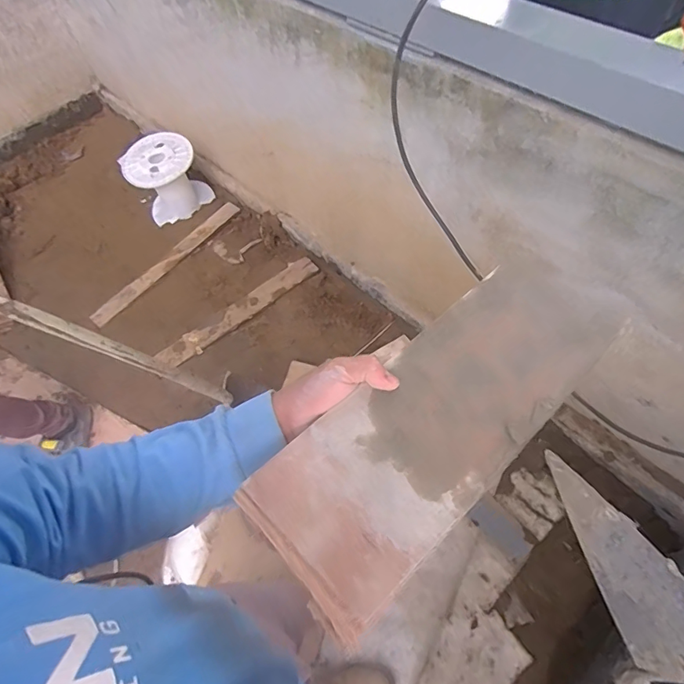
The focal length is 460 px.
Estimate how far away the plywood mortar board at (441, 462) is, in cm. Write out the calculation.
Edge pixels: (586, 283), (294, 575)
Actual size ≈ 33.6 cm
Apparent size = √((586 - 294)² + (575 - 283)²) = 413 px
Distance = focal length · actual size / apparent size = 460 · 33.6 / 413 = 37.4 cm
